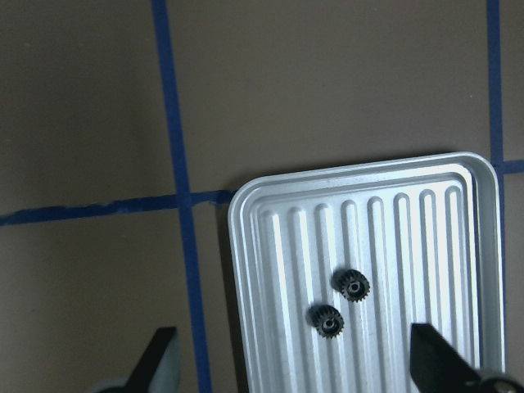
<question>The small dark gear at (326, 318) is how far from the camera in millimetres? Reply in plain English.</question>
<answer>The range from the camera to the small dark gear at (326, 318) is 287 mm.</answer>
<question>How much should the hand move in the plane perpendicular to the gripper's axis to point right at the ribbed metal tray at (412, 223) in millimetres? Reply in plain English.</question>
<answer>To line the gripper up with the ribbed metal tray at (412, 223), it should move 101 mm right and 23 mm up.</answer>
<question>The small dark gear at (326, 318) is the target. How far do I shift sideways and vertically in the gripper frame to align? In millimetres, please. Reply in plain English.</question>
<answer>To center the small dark gear at (326, 318) on the tool axis, the gripper moves 35 mm right and 48 mm down.</answer>
